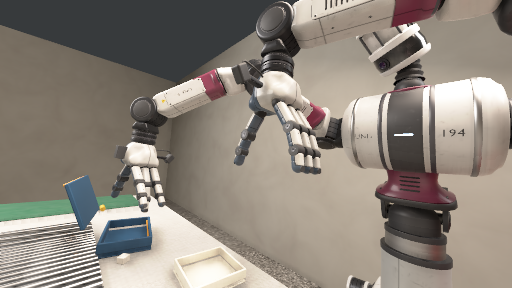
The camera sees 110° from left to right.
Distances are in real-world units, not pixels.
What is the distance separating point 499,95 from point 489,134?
0.274 feet

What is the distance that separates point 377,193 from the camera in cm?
56.8

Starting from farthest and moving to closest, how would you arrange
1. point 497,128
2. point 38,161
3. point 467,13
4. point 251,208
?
point 38,161, point 251,208, point 497,128, point 467,13

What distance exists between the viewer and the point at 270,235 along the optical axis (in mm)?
1910

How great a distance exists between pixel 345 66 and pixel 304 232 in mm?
1484

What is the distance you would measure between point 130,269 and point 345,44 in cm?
191.9

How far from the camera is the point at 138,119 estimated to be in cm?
46.7

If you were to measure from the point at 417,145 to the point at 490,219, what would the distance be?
1.02 m

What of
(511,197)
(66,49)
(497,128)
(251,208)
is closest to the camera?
(497,128)

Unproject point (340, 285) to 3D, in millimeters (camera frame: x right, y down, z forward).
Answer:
(643, 1077, 1388)

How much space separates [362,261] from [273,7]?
1.63 metres

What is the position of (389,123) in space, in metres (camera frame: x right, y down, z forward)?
(0.339, -0.052, 0.463)

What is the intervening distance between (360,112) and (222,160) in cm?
231.5

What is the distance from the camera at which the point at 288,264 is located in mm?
1724

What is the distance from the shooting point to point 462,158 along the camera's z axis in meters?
0.39

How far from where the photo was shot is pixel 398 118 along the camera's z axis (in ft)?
1.48

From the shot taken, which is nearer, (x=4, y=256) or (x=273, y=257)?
(x=4, y=256)

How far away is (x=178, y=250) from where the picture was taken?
0.55m

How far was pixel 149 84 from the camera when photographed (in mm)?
3989

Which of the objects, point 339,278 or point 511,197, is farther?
point 339,278

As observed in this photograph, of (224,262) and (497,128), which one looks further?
(224,262)

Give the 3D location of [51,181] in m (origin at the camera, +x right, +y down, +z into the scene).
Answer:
(-3.336, 0.612, 2.976)

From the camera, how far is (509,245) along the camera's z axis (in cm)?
87.9
